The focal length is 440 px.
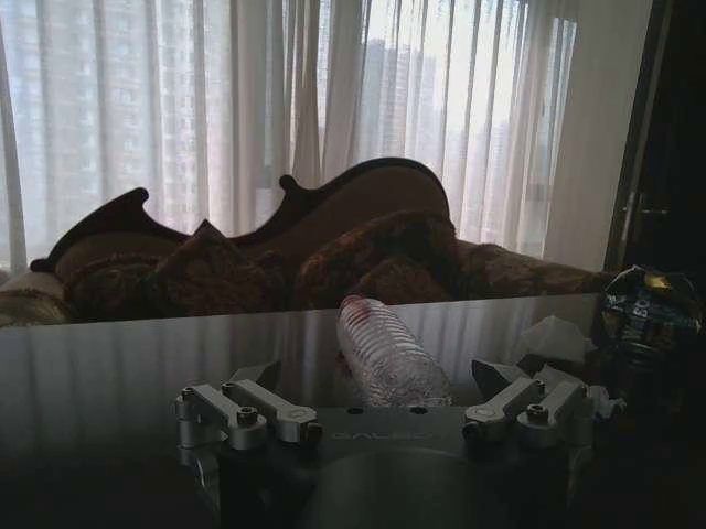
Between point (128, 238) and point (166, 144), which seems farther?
point (166, 144)

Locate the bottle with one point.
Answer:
(386, 353)

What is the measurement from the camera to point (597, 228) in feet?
7.253

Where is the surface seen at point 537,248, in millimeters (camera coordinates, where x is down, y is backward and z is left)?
(-151, -3159, -1343)

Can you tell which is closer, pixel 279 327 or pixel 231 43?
pixel 279 327

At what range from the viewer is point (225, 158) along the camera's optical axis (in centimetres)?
220.5

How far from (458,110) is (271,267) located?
68.27 inches

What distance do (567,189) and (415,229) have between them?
118.3 cm

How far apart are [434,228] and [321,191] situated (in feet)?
1.627

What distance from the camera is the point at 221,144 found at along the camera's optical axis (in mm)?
2186

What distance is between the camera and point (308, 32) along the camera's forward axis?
2224 mm

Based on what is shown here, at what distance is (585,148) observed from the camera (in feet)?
7.441

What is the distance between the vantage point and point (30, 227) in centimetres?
194.4

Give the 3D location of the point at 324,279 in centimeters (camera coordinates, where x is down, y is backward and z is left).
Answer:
(3.7, -158.7, 10.7)

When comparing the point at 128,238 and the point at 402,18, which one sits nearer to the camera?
the point at 128,238

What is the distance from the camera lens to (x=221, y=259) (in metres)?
1.408

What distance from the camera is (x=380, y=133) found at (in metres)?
2.525

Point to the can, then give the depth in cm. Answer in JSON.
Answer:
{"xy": [650, 314], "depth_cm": 50.3}

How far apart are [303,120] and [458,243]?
1.082 meters
